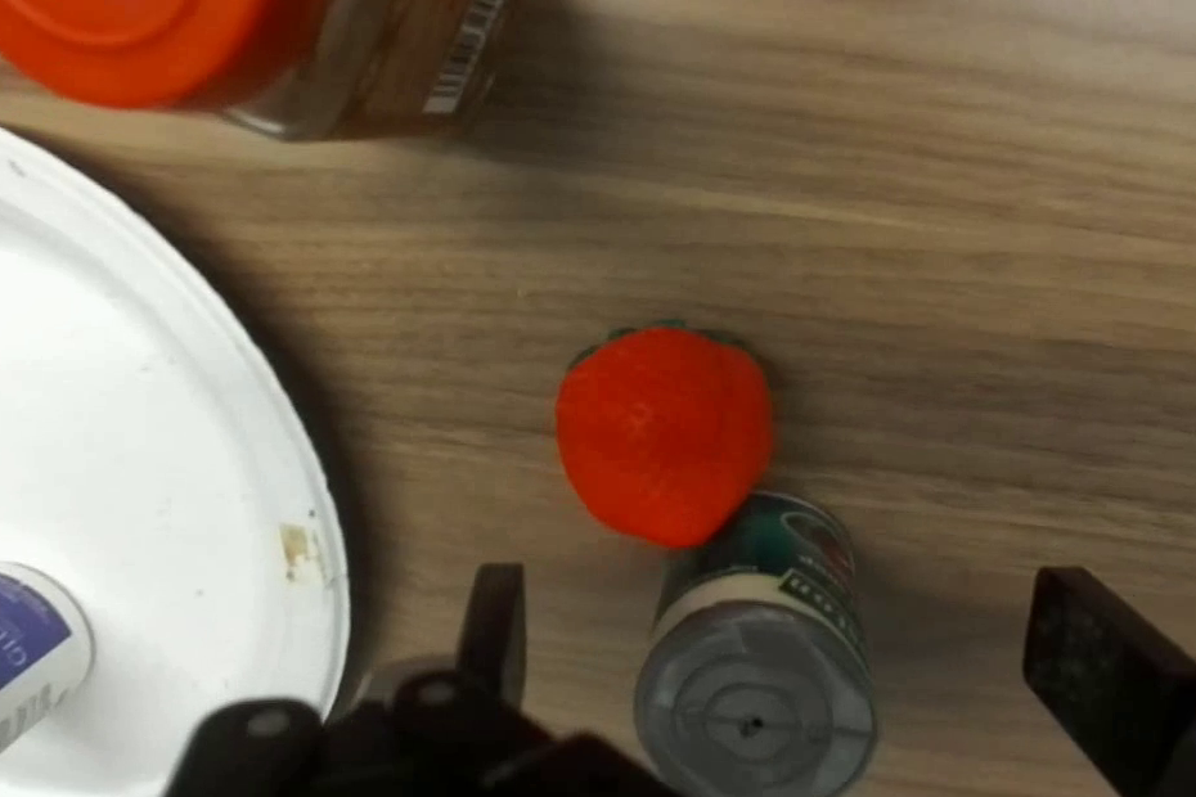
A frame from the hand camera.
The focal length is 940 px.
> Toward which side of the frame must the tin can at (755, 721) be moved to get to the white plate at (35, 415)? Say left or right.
left
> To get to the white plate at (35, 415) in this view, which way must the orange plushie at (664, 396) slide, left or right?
left
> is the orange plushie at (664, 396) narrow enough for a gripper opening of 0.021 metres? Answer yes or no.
no
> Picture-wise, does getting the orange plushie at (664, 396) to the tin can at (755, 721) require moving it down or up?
down
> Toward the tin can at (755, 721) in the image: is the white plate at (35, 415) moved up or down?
down
